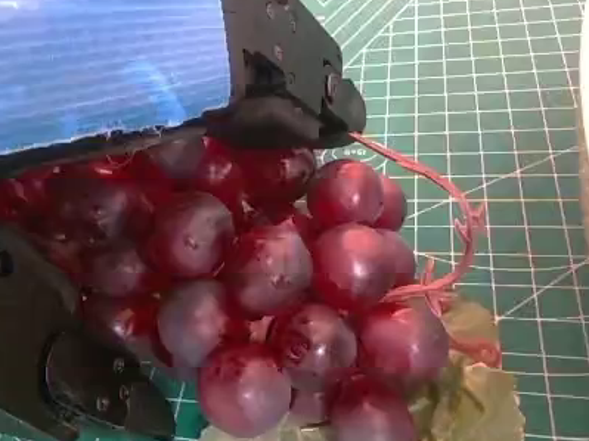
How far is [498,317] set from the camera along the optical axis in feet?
0.477

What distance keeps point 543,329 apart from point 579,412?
2.0 cm

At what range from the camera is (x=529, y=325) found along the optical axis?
0.471 feet

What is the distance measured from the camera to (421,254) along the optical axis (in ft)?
0.528

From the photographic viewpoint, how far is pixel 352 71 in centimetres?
22.5

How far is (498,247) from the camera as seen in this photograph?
0.526 feet

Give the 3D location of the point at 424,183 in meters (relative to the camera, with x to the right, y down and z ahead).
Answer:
(0.039, -0.011, 0.180)

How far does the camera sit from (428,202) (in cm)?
17.4

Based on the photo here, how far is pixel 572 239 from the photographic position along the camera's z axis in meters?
0.159

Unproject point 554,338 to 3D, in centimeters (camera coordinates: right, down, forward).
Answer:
(6.0, 2.7, 14.1)

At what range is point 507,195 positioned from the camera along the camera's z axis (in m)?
0.172

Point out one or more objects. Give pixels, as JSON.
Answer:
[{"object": "grapes", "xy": [275, 301]}]
